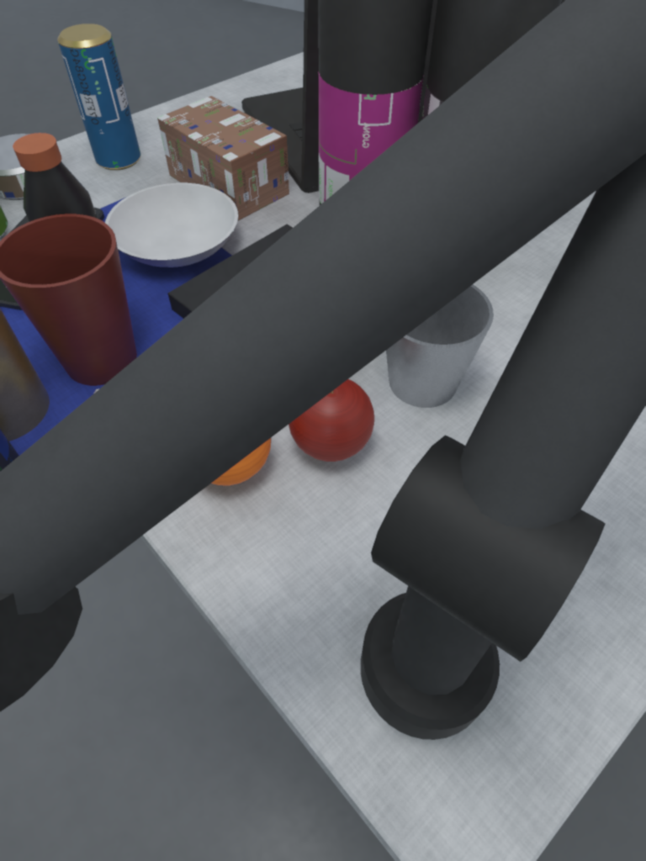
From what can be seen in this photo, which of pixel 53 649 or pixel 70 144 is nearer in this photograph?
pixel 53 649

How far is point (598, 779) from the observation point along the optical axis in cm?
111.1

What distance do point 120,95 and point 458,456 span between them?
2.049 ft

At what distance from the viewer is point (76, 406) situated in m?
0.48

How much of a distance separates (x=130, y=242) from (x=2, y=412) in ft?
0.78

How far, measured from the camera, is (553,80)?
5.62 inches

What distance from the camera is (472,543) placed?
0.20 m

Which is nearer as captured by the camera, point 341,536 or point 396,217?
point 396,217

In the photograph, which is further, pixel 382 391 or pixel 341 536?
pixel 382 391

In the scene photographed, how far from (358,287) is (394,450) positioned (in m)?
0.31

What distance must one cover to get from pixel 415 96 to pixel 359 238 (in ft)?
1.36

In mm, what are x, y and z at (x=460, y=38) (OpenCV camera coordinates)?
(99, -281, 429)

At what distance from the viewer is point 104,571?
1359 millimetres

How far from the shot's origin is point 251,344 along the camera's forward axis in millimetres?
160

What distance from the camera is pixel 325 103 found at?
0.50 m

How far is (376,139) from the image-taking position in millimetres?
504

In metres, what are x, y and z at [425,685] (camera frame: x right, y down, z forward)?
(0.053, 0.131, 0.308)

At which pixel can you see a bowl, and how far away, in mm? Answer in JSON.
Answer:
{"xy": [172, 224], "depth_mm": 623}
